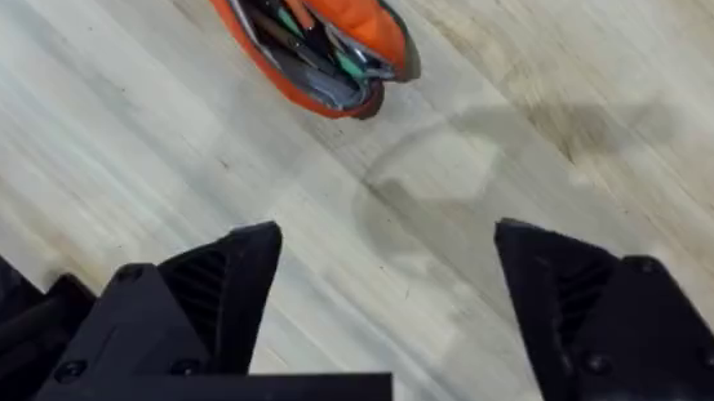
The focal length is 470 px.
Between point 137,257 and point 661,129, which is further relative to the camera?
point 137,257

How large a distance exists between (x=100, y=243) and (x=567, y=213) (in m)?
0.436

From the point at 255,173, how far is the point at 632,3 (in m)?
0.336

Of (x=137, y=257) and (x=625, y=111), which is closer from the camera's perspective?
(x=625, y=111)

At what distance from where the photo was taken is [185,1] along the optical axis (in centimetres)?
41.2

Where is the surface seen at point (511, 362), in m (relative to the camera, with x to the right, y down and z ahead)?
(0.141, 0.148, 0.421)

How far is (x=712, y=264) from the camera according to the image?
0.372 m

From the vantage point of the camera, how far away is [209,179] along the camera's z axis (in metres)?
0.441

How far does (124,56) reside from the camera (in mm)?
432

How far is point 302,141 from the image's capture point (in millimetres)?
417

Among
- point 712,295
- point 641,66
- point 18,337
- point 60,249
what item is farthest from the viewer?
point 60,249

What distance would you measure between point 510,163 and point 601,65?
0.334ft

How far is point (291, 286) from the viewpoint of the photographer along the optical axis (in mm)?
447

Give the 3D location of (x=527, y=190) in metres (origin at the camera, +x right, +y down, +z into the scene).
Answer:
(0.143, -0.009, 0.388)

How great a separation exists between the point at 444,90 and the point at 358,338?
0.239 meters

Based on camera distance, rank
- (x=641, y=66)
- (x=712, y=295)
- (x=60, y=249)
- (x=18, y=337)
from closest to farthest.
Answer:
1. (x=641, y=66)
2. (x=712, y=295)
3. (x=18, y=337)
4. (x=60, y=249)

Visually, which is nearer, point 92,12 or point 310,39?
point 310,39

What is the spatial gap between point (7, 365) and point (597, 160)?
525 millimetres

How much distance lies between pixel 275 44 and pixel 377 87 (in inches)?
3.36

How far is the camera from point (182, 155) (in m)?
0.441

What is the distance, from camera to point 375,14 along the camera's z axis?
332mm

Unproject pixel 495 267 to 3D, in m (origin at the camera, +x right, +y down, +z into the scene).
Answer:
(0.121, 0.059, 0.407)

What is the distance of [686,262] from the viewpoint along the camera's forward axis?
1.233 feet
